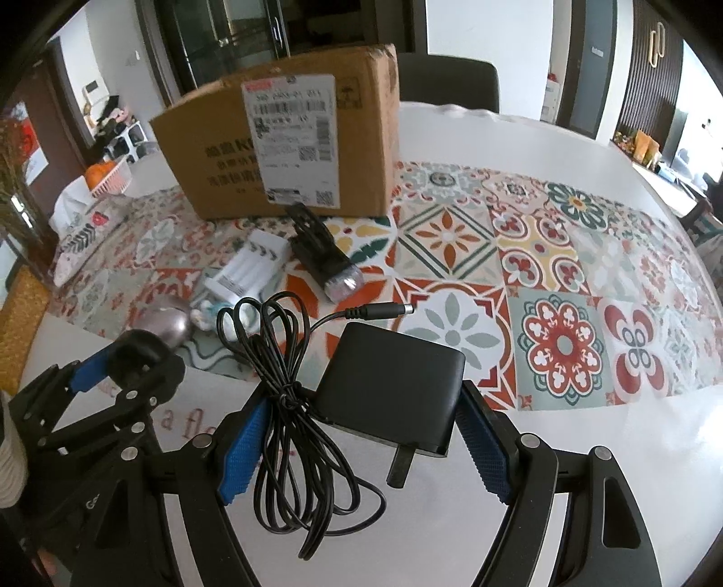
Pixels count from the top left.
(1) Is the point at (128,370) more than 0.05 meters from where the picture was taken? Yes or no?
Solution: Yes.
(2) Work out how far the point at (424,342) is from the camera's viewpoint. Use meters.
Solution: Estimated at 0.105 meters.
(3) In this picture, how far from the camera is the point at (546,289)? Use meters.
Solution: About 0.197 meters from the camera.
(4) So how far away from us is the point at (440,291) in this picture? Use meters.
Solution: Its depth is about 0.206 meters.
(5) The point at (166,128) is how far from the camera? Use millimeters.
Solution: About 170 millimeters.
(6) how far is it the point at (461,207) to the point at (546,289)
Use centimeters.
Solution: Around 11.9 centimeters.
